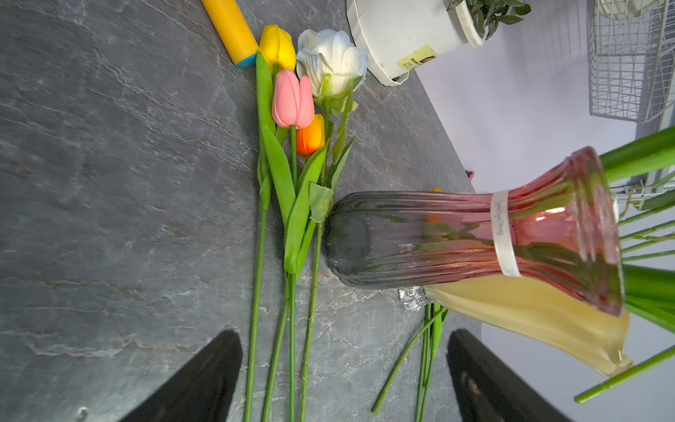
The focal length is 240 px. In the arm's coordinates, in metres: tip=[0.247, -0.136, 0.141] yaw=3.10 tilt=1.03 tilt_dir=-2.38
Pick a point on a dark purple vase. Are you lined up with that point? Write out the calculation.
Dark purple vase: pixel (438, 237)
Where the gripper would land if it went straight down: (212, 303)
Offset right in the image ≈ 0.122 m
Offset up in the image ≈ 0.045 m
Image right, in the arm's axes = (cos(yaw), sin(yaw)) = (cos(3.10), sin(3.10)) = (-0.999, 0.042)
Image up, in the arm's axes = (-sin(yaw), cos(yaw)) = (-0.042, -0.999)
Move = offset right × image right + offset up × image up = 0.122 × (-0.999, 0.042) + 0.045 × (-0.042, -0.999) = (-0.124, -0.040) m
Goal = tip + move = (0.247, -0.136) + (-0.124, -0.040) = (0.123, -0.176) m
Length of the move = √((-0.124)² + (-0.040)²) = 0.130 m
Lined up (within 0.02 m)? 0.130 ≥ 0.02, so no
